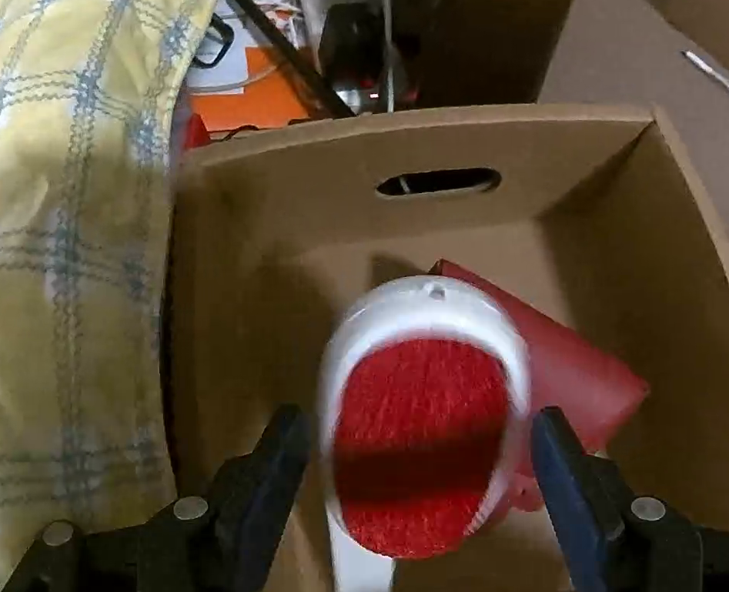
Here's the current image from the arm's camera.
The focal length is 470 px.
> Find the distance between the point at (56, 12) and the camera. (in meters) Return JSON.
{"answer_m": 0.103}
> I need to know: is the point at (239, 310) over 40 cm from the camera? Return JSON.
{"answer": false}
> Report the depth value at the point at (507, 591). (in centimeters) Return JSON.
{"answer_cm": 21.6}
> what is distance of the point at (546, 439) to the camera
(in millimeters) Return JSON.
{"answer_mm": 94}
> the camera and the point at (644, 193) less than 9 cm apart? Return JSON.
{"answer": false}
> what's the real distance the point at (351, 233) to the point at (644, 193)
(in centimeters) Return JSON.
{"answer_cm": 17.2}
